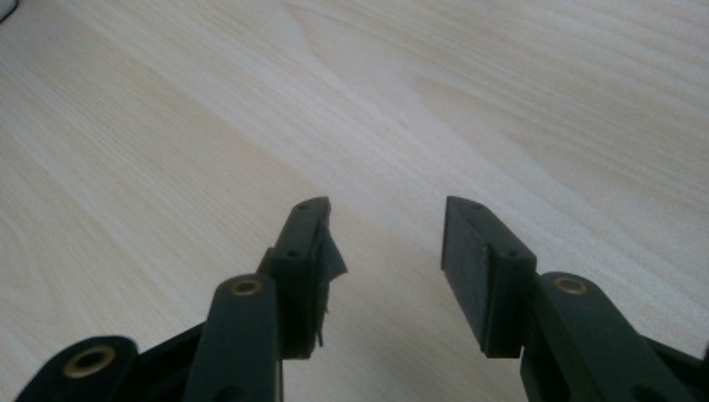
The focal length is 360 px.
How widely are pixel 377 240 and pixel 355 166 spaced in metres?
0.034

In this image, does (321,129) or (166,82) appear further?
(166,82)

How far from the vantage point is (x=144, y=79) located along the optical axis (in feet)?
0.657

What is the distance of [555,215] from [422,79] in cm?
8.0

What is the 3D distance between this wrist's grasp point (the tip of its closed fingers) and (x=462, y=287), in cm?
3.2

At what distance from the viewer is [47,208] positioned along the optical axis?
19.4 cm

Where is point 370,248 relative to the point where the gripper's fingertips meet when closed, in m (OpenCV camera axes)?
(-0.002, 0.013, 0.038)

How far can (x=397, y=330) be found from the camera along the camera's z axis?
14.1 centimetres

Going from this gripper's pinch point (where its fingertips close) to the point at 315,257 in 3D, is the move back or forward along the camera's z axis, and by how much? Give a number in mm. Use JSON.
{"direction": "back", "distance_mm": 34}

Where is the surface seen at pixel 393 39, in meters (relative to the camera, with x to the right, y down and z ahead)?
(0.019, -0.076, 0.170)

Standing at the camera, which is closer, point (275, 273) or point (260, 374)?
point (260, 374)

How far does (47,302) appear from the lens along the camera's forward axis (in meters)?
0.180

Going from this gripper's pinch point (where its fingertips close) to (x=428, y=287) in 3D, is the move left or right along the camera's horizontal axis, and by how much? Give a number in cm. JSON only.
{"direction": "right", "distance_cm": 2.0}

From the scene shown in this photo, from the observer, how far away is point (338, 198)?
0.520ft

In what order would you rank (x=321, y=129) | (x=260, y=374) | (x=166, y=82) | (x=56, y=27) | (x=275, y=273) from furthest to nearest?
(x=56, y=27), (x=166, y=82), (x=321, y=129), (x=275, y=273), (x=260, y=374)

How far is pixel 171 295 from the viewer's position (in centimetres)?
16.6

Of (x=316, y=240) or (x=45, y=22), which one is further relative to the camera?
(x=45, y=22)

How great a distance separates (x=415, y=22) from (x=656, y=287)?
14.4 centimetres

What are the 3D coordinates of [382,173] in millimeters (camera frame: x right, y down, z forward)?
(12, -12, 157)

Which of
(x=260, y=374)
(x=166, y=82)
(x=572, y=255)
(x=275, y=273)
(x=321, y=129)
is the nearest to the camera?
(x=260, y=374)

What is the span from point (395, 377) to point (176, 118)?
163mm

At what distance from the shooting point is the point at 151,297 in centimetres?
16.8

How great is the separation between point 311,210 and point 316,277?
0.071ft

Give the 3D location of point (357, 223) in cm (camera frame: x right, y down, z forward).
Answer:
(0.1, 1.0, 15.4)

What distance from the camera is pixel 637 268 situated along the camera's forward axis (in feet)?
0.419

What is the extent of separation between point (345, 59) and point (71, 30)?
0.183 metres

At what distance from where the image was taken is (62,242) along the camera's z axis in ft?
0.613
